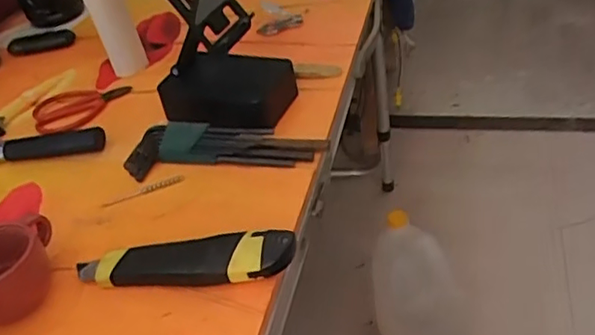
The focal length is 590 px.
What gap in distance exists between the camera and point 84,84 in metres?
0.678

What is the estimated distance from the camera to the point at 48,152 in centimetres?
56.9

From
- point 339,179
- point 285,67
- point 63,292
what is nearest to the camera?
point 63,292

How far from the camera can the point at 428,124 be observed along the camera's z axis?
4.485ft

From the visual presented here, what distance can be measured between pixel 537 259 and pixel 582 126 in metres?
0.365

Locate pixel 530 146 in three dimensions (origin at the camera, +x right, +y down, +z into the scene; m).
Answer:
(0.489, -0.045, 1.240)

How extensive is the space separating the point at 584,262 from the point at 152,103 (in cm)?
78.9

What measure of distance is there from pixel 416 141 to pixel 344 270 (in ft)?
1.249

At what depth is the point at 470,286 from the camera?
3.006 feet

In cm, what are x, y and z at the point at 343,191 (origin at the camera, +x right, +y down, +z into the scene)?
(9.2, 4.8, 117.9)

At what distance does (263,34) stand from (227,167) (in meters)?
0.234

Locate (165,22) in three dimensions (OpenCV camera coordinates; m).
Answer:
(-0.169, -0.185, 0.755)

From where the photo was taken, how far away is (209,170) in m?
0.513

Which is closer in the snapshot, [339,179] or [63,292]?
[63,292]

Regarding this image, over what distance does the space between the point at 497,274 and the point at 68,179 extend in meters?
0.726

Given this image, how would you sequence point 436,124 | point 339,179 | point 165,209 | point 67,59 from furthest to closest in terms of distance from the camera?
1. point 436,124
2. point 339,179
3. point 67,59
4. point 165,209

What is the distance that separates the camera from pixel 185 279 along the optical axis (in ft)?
1.365

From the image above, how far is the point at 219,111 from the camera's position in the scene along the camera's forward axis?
55.1cm

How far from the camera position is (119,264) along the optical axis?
1.417 feet

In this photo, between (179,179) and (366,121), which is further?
(366,121)

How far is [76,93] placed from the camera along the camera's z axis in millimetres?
654

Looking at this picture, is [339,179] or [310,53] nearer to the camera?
[310,53]

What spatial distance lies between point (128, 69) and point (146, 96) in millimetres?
82
